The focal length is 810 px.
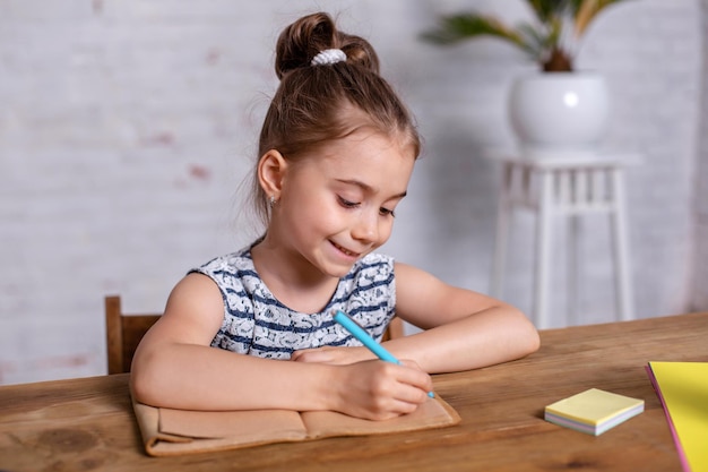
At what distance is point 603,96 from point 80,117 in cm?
155

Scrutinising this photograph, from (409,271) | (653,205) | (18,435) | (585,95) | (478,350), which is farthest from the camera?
(653,205)

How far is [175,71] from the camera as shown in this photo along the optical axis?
249 cm

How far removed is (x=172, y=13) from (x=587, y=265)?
5.86 ft

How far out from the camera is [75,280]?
2494 mm

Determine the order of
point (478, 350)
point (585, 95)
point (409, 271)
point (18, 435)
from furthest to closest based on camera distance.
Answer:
point (585, 95), point (409, 271), point (478, 350), point (18, 435)

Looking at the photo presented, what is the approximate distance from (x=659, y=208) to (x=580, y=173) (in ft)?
2.98

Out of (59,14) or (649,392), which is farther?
(59,14)

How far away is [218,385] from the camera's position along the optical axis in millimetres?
853

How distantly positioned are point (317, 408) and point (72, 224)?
1.83 metres

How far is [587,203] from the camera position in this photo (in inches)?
97.3

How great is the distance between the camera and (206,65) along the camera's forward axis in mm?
2518

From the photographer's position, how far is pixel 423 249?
2.85m

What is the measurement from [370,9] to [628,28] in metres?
1.03

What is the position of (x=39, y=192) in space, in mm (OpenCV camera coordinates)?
(-943, -129, 2424)

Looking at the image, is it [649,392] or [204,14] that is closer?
[649,392]

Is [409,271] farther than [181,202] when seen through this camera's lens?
No

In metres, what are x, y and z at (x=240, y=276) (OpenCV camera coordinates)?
(-0.16, 0.06, 1.17)

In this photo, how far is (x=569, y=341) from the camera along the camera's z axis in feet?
3.69

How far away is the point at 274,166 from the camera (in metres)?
1.14

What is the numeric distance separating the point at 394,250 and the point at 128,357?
1.70 m

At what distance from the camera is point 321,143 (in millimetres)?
1089

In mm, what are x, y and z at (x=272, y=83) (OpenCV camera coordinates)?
(-260, -484, 2566)
